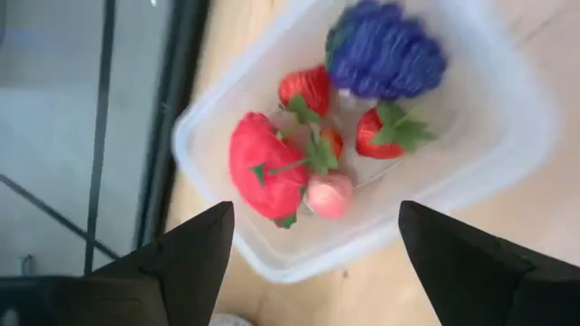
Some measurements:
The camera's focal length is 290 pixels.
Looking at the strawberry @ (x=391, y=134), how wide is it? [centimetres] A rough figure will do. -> 3 cm
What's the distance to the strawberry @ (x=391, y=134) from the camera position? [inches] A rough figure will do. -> 6 in
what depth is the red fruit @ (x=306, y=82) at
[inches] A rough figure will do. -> 7 in
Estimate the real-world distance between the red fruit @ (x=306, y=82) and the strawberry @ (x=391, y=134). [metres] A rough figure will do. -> 0.06 m
